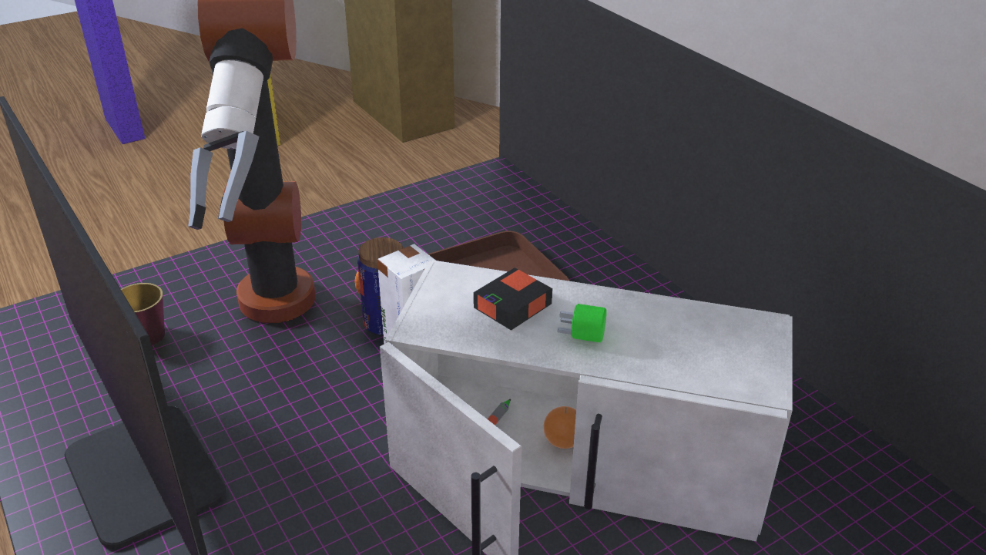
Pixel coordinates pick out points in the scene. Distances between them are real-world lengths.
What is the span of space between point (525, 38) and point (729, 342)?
2.903ft

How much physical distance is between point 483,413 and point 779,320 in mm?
452

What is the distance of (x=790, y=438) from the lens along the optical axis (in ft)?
4.515

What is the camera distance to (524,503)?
50.19 inches

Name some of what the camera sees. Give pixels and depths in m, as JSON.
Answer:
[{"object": "monitor", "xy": [129, 384], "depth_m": 1.048}]

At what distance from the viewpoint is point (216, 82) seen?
1186 millimetres

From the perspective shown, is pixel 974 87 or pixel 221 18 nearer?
pixel 221 18

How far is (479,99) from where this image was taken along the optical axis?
4.458 metres

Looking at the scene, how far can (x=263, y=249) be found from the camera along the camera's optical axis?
5.029ft

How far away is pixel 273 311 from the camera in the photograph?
157.3 cm

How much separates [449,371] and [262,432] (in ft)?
0.971

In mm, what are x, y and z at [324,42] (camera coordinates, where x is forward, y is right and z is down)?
(4735, -850, -1184)

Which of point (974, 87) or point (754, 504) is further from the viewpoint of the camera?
point (974, 87)

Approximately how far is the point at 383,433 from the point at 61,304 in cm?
66.7

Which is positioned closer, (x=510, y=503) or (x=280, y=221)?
(x=510, y=503)

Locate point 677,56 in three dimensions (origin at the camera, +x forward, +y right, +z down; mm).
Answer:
(1496, 294, -352)

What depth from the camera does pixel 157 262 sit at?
1738 mm

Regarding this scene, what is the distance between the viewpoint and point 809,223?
4.490 feet
